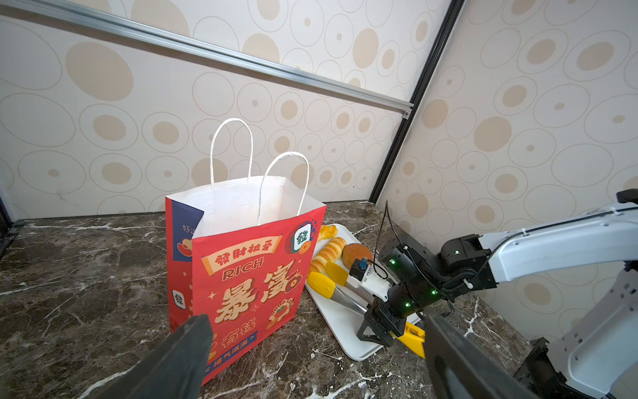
| sideways offset of the red paper bag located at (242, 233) from fingertips | 3.5 inches to the left |
| the red paper bag z distance from camera | 10.6 inches |
